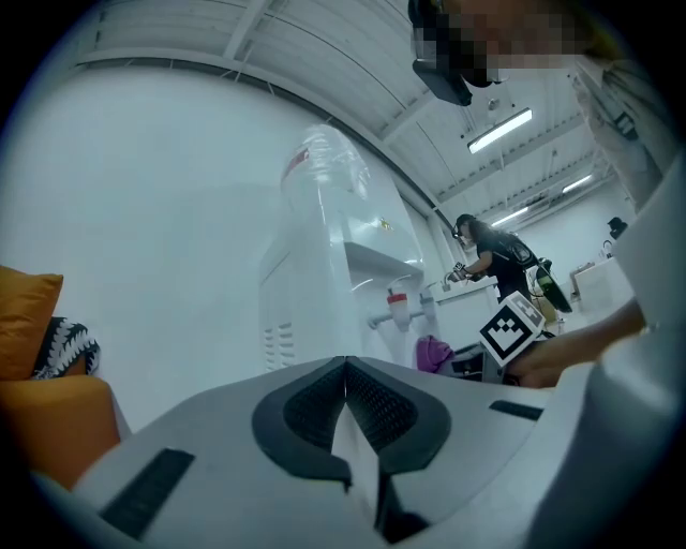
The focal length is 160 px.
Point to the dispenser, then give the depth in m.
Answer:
[331,269], 0.157 m

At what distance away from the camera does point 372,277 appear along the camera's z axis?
0.842ft

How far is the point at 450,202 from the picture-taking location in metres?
3.02

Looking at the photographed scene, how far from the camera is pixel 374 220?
25.2cm

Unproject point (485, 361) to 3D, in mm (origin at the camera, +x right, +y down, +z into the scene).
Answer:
(212, 128, 178)

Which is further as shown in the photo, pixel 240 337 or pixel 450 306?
pixel 450 306

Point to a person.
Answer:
[489,257]

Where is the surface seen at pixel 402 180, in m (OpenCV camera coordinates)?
(0.943, -1.520, 2.262)

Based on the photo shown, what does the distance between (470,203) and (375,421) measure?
16.088 ft

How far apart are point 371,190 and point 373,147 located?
1155 mm

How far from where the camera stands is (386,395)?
63 mm

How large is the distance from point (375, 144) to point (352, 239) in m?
2.31

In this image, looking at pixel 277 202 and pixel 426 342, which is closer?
pixel 426 342

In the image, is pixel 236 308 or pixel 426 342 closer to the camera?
pixel 426 342

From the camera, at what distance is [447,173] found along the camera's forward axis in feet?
8.00

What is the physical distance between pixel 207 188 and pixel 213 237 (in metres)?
0.22

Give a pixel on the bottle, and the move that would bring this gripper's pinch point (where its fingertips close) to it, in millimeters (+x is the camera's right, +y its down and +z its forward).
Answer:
(322,160), offset (-62, -354, 254)

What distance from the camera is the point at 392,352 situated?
22.5 centimetres

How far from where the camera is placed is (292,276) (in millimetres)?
214

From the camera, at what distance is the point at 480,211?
11.812 ft
